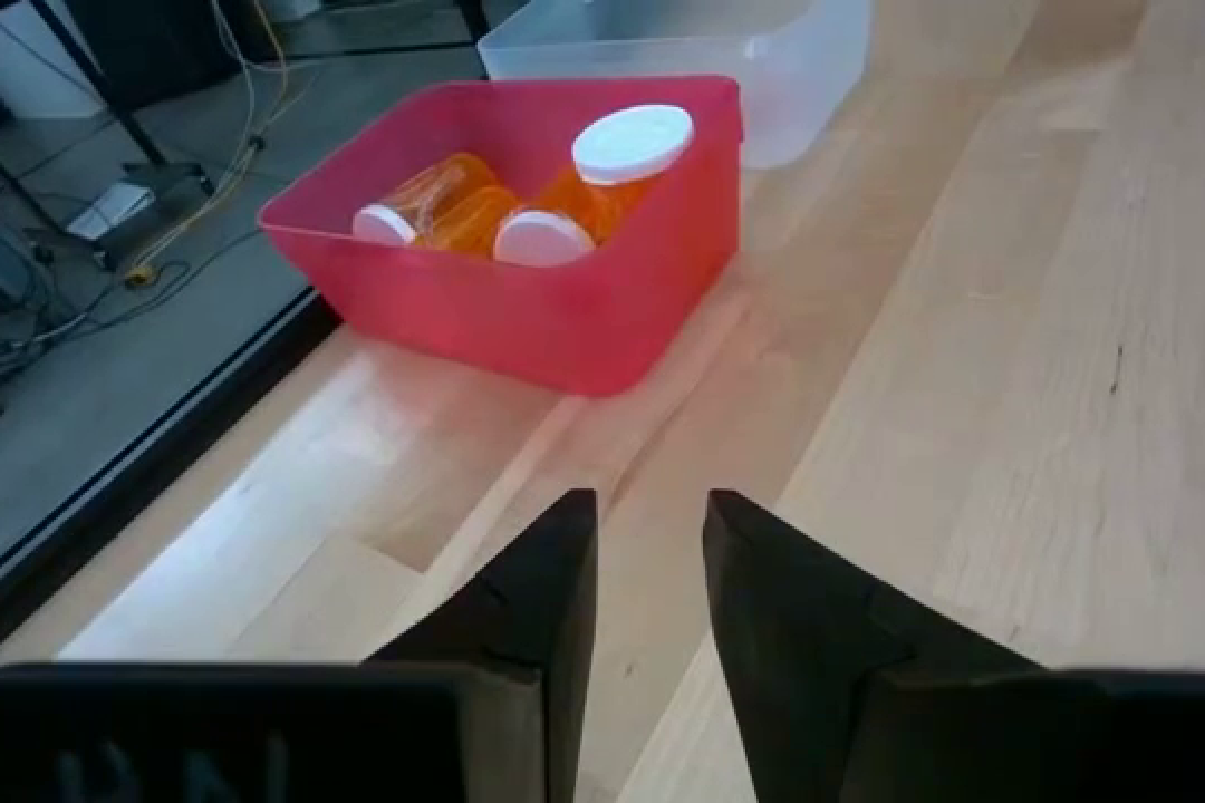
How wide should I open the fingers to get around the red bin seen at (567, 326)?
Around 189 mm
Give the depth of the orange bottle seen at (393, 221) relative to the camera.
Around 322 mm
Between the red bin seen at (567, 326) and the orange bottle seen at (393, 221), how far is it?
Around 130 mm
